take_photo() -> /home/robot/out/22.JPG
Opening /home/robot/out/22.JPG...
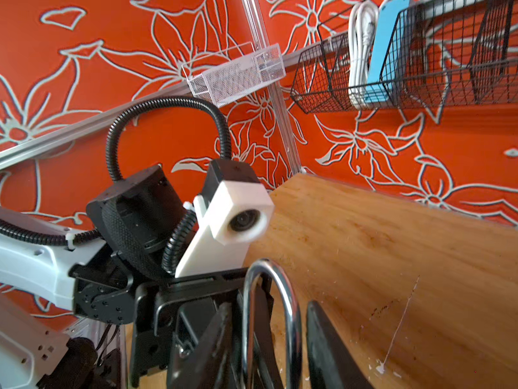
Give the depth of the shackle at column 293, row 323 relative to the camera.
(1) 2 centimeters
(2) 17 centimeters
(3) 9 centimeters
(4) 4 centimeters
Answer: 3
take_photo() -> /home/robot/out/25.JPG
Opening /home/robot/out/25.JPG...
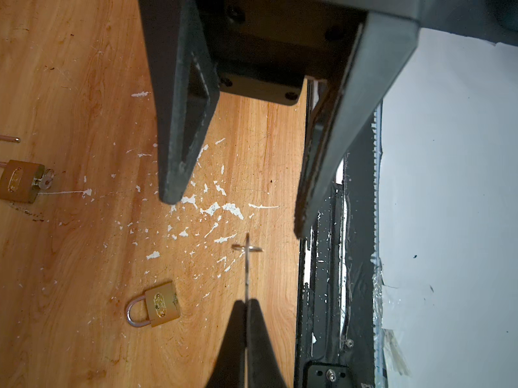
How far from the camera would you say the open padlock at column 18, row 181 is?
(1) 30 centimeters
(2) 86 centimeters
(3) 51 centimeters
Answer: 1
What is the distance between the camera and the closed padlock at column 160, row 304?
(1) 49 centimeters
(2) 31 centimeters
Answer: 2
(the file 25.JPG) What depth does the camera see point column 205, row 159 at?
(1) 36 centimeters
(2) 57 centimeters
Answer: 1
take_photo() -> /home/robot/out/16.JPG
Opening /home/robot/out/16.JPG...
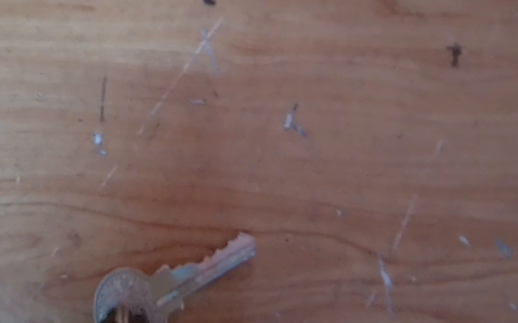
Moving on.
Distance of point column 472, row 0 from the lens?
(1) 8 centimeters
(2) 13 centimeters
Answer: 2
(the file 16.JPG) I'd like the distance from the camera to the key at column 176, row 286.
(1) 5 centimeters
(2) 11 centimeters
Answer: 2
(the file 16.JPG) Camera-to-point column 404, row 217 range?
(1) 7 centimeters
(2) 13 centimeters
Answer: 2
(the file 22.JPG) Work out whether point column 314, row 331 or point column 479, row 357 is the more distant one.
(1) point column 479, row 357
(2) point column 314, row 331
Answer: 1
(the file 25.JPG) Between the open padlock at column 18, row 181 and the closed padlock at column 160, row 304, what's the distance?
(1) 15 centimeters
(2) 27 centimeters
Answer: 2
